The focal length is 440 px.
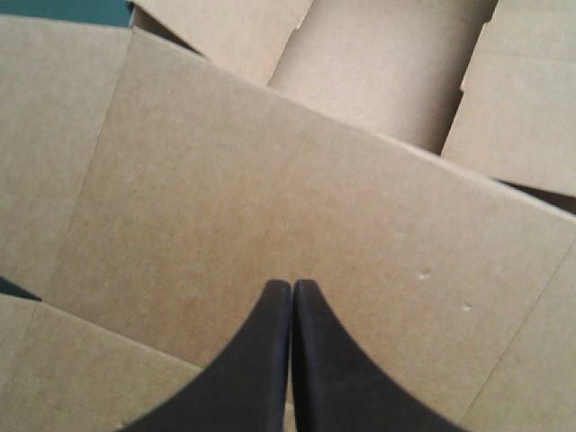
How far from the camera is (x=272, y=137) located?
0.828ft

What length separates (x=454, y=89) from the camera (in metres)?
0.364

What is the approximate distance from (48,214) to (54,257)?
0.090 ft

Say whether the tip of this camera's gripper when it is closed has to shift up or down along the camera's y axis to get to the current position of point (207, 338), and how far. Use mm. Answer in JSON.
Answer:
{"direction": "down", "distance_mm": 59}

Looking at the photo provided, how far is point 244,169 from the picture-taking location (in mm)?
257

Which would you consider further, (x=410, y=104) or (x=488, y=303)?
(x=410, y=104)

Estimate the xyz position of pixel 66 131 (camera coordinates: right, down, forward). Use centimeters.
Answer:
(-12.8, -3.7, 26.0)

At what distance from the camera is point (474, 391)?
268mm

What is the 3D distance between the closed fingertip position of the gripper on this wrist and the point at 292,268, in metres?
0.143

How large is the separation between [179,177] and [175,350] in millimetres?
112

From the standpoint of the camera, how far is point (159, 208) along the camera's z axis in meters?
0.265

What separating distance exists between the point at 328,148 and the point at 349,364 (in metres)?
0.182

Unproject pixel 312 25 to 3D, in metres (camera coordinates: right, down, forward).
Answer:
(0.021, -0.138, 0.363)

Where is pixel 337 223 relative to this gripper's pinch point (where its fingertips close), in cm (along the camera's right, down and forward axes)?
(2.8, -1.5, 13.6)

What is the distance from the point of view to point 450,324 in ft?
0.863

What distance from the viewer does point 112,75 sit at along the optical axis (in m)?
0.254

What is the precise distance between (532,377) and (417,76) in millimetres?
231

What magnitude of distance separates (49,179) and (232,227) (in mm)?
112

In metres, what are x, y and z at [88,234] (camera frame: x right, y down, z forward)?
(-0.120, 0.024, 0.271)

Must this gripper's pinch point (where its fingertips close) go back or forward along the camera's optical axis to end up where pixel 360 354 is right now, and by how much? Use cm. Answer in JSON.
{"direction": "back", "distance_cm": 4.1}

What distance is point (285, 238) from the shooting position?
10.31 inches

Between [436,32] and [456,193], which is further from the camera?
[436,32]

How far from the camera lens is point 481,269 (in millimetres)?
258

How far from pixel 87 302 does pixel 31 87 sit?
0.133 metres
